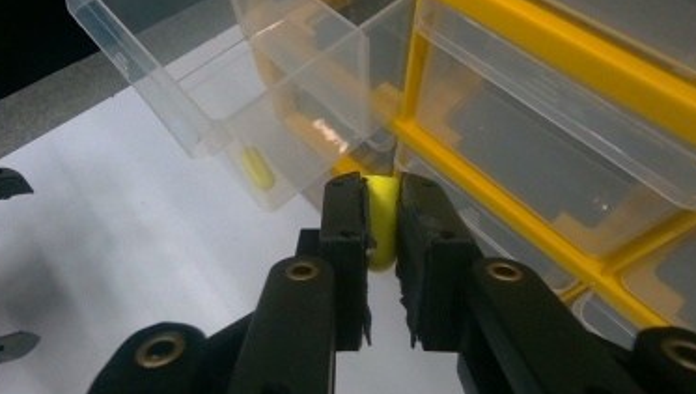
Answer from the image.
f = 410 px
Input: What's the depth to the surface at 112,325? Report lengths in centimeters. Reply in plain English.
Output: The distance from the camera to the surface at 112,325 is 29.7 centimeters.
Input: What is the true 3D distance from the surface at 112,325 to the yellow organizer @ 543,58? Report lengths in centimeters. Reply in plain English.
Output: The vector from the surface at 112,325 to the yellow organizer @ 543,58 has a length of 32.2 centimeters.
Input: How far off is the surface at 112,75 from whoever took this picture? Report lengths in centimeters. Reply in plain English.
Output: Measured from the camera, the surface at 112,75 is 117.3 centimeters away.
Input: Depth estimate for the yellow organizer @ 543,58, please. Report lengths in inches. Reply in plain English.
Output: From where the picture was taken, the yellow organizer @ 543,58 is about 5.2 inches away.
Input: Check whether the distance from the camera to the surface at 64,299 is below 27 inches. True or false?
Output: True
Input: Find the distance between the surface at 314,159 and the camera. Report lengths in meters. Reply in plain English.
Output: Along the camera's viewing axis, the surface at 314,159 is 0.194 meters out.
